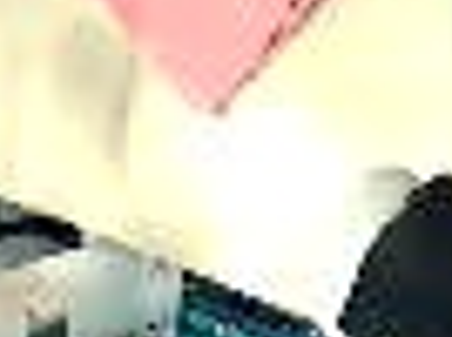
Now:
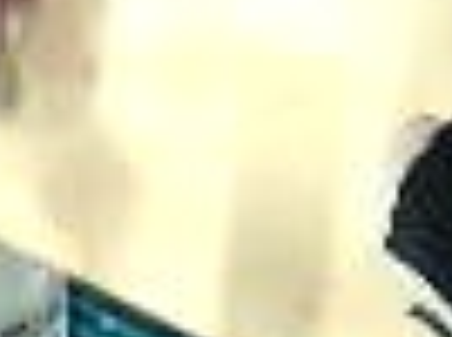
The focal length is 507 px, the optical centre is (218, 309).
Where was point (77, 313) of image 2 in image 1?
[185, 320]
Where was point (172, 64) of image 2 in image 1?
[330, 91]
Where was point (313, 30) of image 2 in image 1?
out of view
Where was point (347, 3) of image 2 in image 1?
out of view
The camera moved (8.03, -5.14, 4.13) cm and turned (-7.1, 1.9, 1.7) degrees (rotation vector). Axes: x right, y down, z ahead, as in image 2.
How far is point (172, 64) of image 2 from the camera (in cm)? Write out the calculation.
Match in image 1: (330, 91)
Lens distortion: too large to triangulate
Depth by eye ≈ 24.5 cm
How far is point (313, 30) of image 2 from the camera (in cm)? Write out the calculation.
Match in image 1: out of view, so can't triangulate
Depth by eye ≈ 20.1 cm
